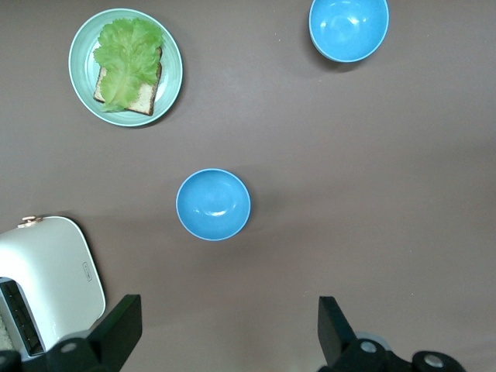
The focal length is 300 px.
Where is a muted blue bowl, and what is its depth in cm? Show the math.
Pixel: (213, 204)
Edge pixels: (187, 178), (239, 231)
Apparent span = sqrt((239 - 187)^2 + (231 - 178)^2) = 74 px
Real span ≈ 13.8 cm
Distance from the camera = focal length * real span / apparent span = 300 * 13.8 / 74 = 55.9 cm
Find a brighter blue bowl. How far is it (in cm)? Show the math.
Pixel: (349, 26)
Edge pixels: (309, 31), (387, 31)
Apparent span = 387 - 309 = 78 px
Real span ≈ 13.2 cm
Distance from the camera = focal length * real span / apparent span = 300 * 13.2 / 78 = 50.8 cm
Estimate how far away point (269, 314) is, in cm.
64.5
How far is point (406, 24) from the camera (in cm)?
55.3
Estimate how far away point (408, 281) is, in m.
0.640
